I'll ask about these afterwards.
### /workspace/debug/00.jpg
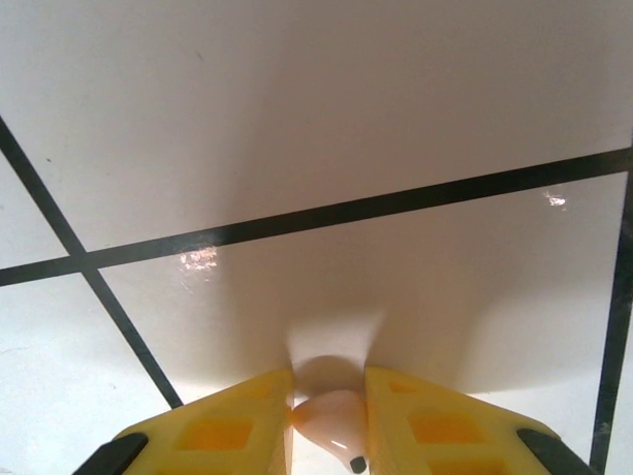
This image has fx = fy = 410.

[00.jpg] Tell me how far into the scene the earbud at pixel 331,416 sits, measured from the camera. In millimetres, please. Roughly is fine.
84

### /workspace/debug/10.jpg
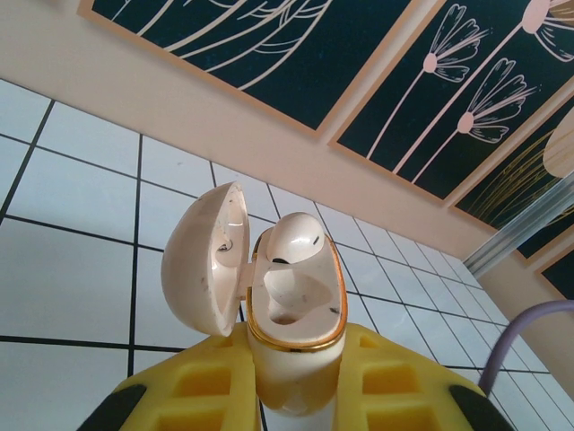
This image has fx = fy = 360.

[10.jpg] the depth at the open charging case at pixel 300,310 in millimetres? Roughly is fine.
81

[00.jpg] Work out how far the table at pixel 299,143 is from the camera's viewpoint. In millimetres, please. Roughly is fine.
64

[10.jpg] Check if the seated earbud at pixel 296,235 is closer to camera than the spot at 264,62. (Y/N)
Y.

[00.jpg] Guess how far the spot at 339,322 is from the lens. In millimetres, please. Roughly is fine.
83

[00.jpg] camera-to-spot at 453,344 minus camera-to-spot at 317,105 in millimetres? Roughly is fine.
23

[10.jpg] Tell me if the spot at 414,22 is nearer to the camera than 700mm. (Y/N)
Y.

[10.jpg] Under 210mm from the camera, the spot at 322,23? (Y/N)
N.

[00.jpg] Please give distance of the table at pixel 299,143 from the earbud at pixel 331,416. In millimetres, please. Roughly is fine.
56

